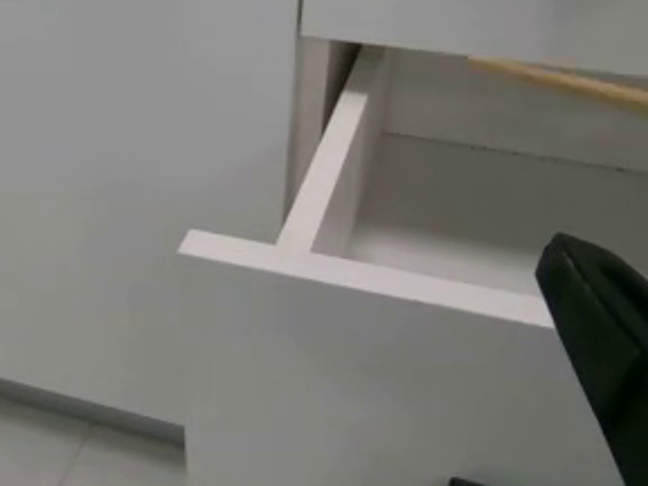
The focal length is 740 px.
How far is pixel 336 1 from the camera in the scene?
0.463 m

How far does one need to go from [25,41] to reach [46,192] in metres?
0.123

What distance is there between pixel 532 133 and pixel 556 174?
4.1 cm

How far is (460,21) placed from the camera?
1.505 ft

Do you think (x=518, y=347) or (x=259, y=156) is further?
(x=259, y=156)

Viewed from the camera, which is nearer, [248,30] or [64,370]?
[248,30]

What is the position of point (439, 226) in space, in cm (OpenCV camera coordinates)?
(8.9, -1.2, 61.5)

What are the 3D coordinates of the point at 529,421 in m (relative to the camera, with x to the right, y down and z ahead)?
(0.083, 0.074, 0.311)

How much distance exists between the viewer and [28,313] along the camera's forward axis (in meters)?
0.655

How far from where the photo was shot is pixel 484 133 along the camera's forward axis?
69.2 cm

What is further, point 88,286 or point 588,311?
point 88,286

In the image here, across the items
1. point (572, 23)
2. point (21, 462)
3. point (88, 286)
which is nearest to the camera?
point (572, 23)

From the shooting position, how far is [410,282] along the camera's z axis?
0.297 meters

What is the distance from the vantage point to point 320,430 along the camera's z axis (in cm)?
33.9

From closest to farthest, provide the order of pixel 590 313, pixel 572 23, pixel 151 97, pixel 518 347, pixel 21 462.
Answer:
1. pixel 590 313
2. pixel 518 347
3. pixel 572 23
4. pixel 151 97
5. pixel 21 462

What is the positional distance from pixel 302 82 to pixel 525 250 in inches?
9.01

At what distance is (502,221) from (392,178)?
0.097 metres

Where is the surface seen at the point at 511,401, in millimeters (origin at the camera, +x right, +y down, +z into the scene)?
(74, 65, 307)

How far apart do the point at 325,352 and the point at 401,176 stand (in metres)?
0.363

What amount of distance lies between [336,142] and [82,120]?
0.671ft

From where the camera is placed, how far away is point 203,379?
1.095ft

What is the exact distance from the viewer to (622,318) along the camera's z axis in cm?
11.4

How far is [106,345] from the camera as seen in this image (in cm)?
65.9
